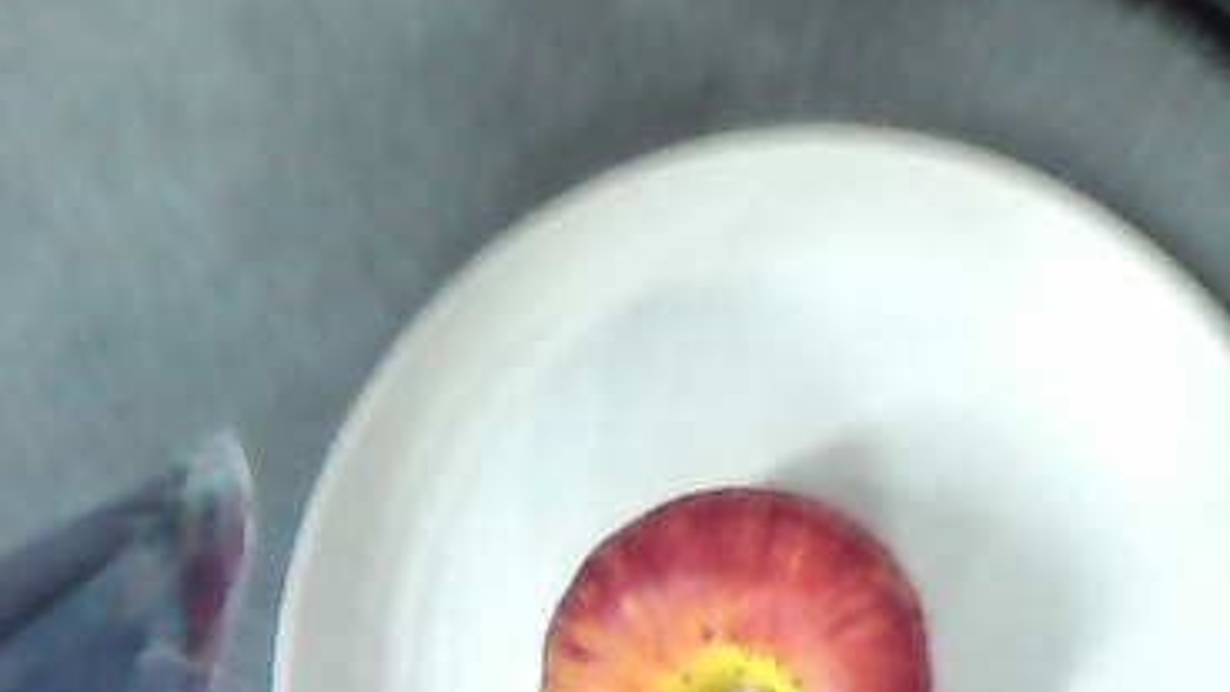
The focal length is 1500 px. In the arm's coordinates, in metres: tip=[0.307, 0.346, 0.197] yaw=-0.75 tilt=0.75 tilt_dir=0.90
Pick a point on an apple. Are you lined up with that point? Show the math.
Apple: pixel (733, 690)
Spot straight below the gripper: (818, 625)
Error right in the image ≈ -0.013 m
Error up in the image ≈ -0.009 m
Image right, in the arm's axes = (cos(yaw), sin(yaw)) = (cos(-0.75), sin(-0.75)) = (0.732, -0.682)
Image up, in the arm's axes = (-sin(yaw), cos(yaw)) = (0.682, 0.732)
Move = error right × image right + error up × image up = -0.013 × (0.732, -0.682) + (-0.009) × (0.682, 0.732) = (-0.016, 0.002) m
Target = tip + move = (0.307, 0.346) + (-0.016, 0.002) = (0.291, 0.348) m
Distance to move = √((-0.016)² + 0.002²) = 0.016 m
Lined up (within 0.02 m)? 0.016 < 0.02, so yes
